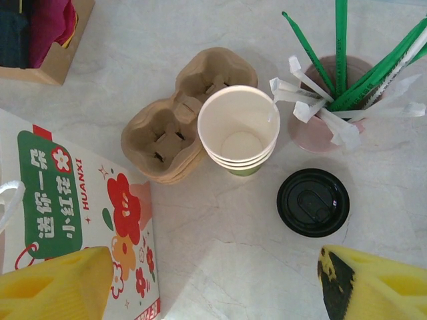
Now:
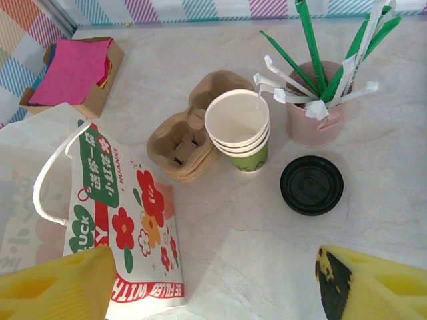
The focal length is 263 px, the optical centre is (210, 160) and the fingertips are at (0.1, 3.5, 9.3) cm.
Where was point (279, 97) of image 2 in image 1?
[301, 114]
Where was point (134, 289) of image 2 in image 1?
out of view
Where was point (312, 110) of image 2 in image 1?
[342, 138]
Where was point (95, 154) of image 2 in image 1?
[46, 181]
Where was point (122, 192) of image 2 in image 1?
[87, 223]
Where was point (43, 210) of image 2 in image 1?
out of view
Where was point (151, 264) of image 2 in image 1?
[123, 303]
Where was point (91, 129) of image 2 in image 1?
[40, 141]
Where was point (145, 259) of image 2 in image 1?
[117, 302]
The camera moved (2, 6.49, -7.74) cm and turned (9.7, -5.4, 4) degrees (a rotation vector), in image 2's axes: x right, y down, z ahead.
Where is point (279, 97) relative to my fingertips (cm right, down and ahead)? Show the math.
Same point in image 1: (301, 114)
Lens distortion: small
Without the rotation = (301, 114) rotated by (-9.7, 5.4, -4) degrees = (326, 151)
Shift in y = 151 - 97 = 54 px
Pixels from centre = 151 - 160 = -9 px
Depth = (focal length · move down - pixels from centre · move ahead) / shift = (263 · 6.49 - (-9) · (-7.74)) / 54 = (1706.87 - 69.66) / 54 = 1637.21 / 54 = 30.3 cm
Right of the camera ≈ 8.1 cm
Down from the camera ≈ -7.4 cm
From the fingertips = (right, down, depth) - fingertips = (8.1, -7.4, 30.3) - (0.1, 3.5, 9.3) = (8.0, -10.9, 21.0) cm
Between the fingers? no
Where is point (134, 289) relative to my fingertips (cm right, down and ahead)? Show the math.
Same point in image 1: out of view, so can't triangulate
Estimated depth ≈ 27.5 cm
Right of the camera = (x - centre x) · depth / focal length = (134 - 210) · 27.5 / 263 = -7.9 cm
Down from the camera = (y - centre y) · depth / focal length = (289 - 160) · 27.5 / 263 = 13.5 cm
From the fingertips = (right, down, depth) - fingertips = (-7.9, 13.5, 27.5) - (0.1, 3.5, 9.3) = (-8.0, 10.0, 18.2) cm
Between the fingers? no
